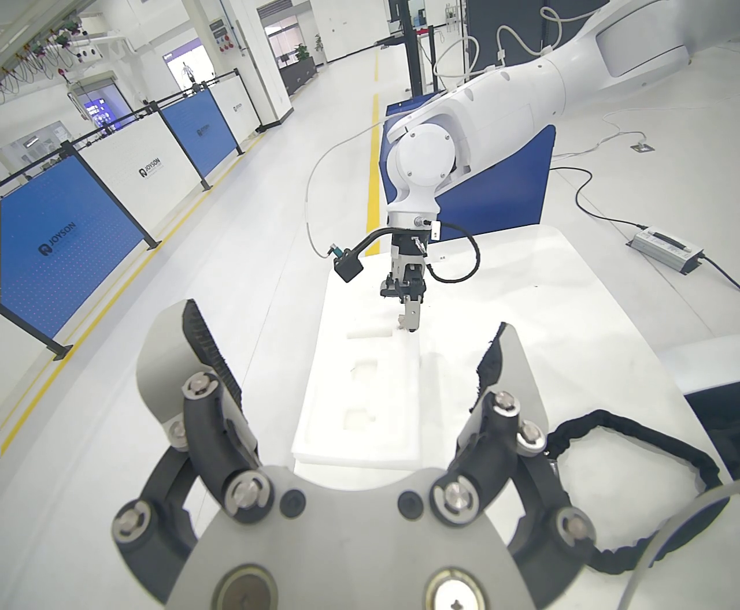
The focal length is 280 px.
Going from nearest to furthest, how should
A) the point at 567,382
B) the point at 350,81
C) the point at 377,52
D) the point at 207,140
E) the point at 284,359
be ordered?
the point at 567,382 < the point at 284,359 < the point at 207,140 < the point at 350,81 < the point at 377,52

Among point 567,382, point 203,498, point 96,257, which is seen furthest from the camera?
point 96,257

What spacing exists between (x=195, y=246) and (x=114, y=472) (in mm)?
2086

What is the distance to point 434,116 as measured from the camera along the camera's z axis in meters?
0.361

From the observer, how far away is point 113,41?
4.612 meters

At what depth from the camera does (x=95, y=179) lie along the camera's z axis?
8.111 feet

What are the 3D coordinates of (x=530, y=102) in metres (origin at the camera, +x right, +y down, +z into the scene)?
(0.225, -0.265, 0.333)

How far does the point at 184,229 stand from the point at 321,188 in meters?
1.693

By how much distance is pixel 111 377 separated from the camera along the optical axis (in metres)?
1.731

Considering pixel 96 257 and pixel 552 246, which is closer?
pixel 552 246

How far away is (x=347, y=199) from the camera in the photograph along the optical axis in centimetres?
248.1

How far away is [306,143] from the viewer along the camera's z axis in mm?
4085

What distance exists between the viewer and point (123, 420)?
4.759 feet

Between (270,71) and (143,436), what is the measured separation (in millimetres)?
6654

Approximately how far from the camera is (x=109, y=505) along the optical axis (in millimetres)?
1132

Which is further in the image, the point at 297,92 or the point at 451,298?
the point at 297,92

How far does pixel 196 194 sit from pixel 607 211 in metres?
4.563

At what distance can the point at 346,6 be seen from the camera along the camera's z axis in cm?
550.3

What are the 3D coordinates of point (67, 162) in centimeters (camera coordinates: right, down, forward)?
(-255.4, -131.4, 223.3)

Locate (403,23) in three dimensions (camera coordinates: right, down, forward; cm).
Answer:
(38.2, -223.5, 200.9)

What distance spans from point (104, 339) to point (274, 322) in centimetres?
152.8

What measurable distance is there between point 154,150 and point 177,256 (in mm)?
1587

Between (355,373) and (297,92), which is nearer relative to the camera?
(355,373)
